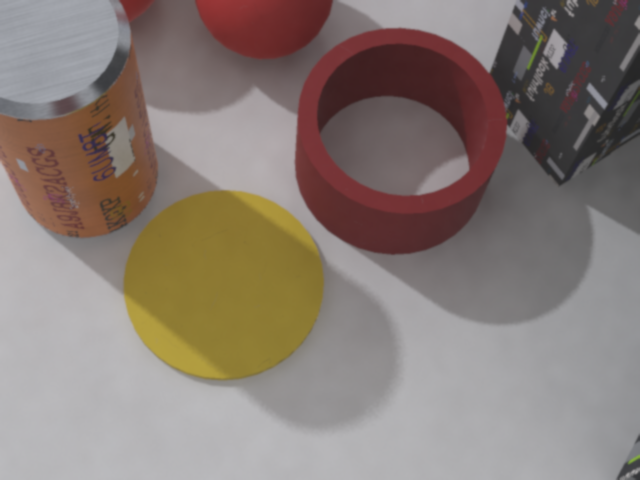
What distance separates the coaster @ x=223, y=285 from the camera (mm)? Return JSON. Answer: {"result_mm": 489}
What distance separates pixel x=138, y=43 from the camera (mm)? Return JSON. Answer: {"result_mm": 540}
What distance separates the can @ x=74, y=115 from the camera (mm)? Return JSON. Answer: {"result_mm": 394}
What distance separates pixel x=209, y=479 from the camera (mm)? Return JSON. Answer: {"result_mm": 460}
